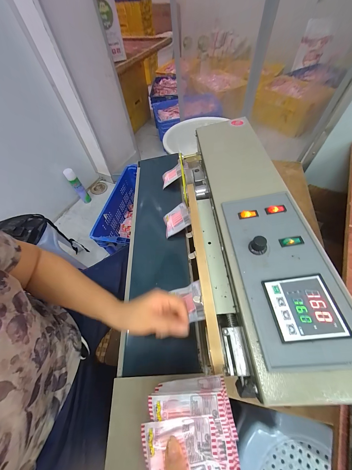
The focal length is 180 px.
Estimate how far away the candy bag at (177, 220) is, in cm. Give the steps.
Endpoints: (183, 203), (167, 238)
Physical span ≈ 9.6 cm
Apparent span = √((183 - 167)² + (238 - 203)²) = 38 px
Depth = focal length × physical span / apparent span = 180 × 9.6 / 38 = 45.5 cm
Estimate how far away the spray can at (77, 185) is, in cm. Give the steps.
Endpoints: (65, 169), (89, 202)
Physical span ≈ 31.4 cm
Apparent span = √((89 - 65)² + (202 - 169)²) = 41 px
Depth = focal length × physical span / apparent span = 180 × 31.4 / 41 = 137.9 cm
